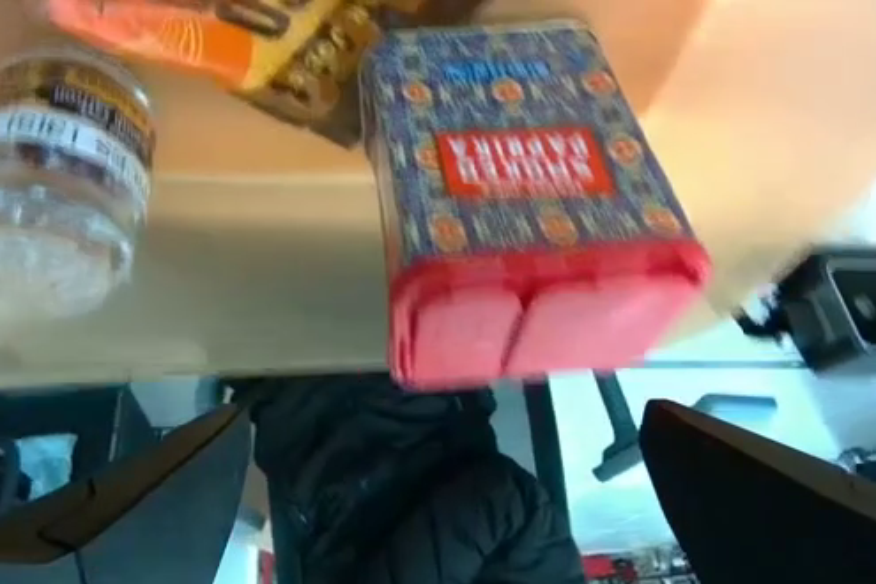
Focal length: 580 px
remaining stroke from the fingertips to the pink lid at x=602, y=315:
2 centimetres
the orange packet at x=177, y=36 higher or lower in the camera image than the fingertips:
higher
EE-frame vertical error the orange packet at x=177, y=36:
up 7 centimetres
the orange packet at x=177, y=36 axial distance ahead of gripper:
6 centimetres
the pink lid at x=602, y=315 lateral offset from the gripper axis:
right 3 centimetres
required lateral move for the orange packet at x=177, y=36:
left
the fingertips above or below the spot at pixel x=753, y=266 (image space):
below
